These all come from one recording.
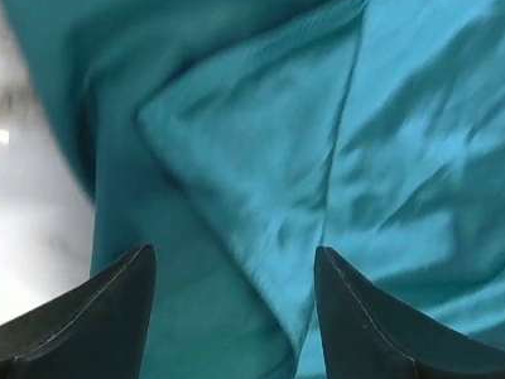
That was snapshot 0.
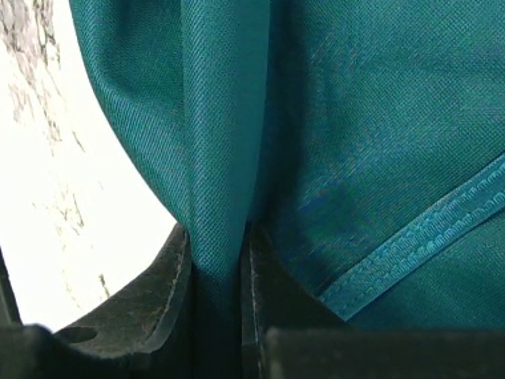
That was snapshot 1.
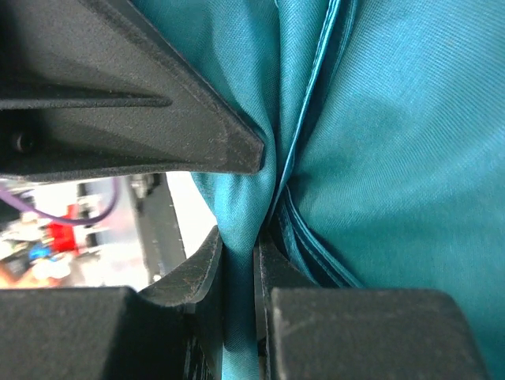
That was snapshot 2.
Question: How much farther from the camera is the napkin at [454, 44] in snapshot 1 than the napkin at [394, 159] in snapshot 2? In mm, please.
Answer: 22 mm.

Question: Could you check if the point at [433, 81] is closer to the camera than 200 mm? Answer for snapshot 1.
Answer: Yes.

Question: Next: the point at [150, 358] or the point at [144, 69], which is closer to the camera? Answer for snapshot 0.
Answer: The point at [144, 69].

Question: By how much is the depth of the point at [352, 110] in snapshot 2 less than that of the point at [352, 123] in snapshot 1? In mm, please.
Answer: 34 mm.

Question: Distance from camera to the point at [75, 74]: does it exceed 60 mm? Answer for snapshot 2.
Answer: Yes.

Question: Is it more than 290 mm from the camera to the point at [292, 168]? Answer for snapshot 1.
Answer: No.

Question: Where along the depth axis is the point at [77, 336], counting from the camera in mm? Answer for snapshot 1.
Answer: 73 mm.

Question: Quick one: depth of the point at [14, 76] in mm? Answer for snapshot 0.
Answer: 144 mm.

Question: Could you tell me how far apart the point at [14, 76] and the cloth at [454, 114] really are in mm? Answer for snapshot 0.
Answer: 160 mm.

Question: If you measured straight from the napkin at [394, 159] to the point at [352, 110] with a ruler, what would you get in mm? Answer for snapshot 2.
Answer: 20 mm.

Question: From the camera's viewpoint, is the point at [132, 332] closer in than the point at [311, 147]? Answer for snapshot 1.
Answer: Yes.

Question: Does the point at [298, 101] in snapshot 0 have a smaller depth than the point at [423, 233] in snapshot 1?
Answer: No.

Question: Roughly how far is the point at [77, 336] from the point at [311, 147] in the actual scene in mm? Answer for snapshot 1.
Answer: 82 mm.

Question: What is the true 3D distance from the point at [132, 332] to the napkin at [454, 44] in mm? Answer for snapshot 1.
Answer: 88 mm.

